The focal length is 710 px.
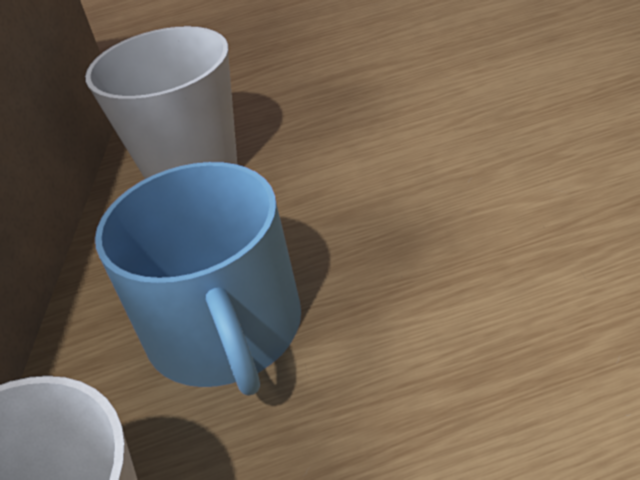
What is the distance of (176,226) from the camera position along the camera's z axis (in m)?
0.40

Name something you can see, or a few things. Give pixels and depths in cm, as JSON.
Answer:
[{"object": "cup", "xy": [176, 112], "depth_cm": 42.8}]

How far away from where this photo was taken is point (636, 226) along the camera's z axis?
0.41 m

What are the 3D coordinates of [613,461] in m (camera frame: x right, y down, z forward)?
(0.126, 0.095, 0.303)

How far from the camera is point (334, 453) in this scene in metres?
0.33

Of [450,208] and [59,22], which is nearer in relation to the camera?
[450,208]

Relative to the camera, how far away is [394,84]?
55.9 centimetres

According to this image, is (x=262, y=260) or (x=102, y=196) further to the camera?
(x=102, y=196)

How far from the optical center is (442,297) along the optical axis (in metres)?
0.39

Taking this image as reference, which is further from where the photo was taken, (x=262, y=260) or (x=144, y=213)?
(x=144, y=213)

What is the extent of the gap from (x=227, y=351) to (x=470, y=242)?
0.576ft

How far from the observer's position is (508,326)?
365 mm

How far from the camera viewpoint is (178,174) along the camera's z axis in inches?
14.89

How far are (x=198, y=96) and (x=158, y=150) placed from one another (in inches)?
1.81

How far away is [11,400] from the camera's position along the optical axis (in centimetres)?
27.0

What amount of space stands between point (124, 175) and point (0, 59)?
13.4cm

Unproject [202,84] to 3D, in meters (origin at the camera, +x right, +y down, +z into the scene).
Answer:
(-0.071, -0.093, 0.426)

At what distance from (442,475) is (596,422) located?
0.07 meters
